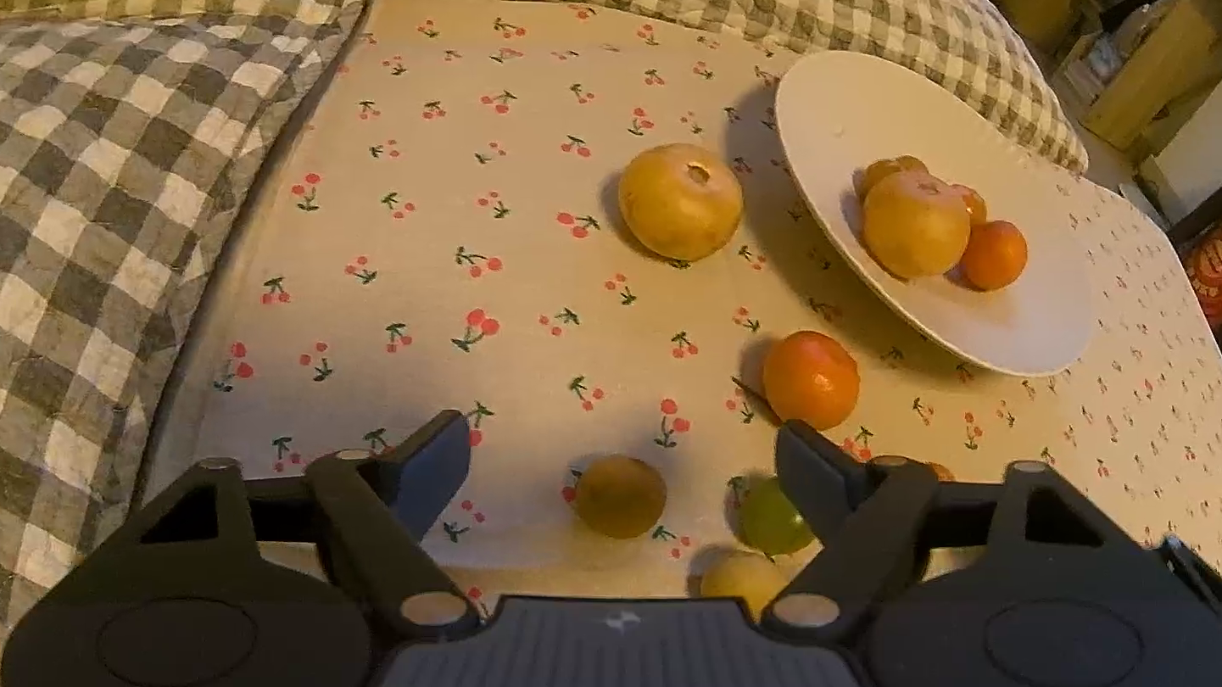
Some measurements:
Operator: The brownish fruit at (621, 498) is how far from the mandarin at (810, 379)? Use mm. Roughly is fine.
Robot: 82 mm.
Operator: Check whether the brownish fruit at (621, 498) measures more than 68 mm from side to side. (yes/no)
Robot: No.
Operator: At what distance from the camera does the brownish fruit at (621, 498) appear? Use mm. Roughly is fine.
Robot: 181 mm.
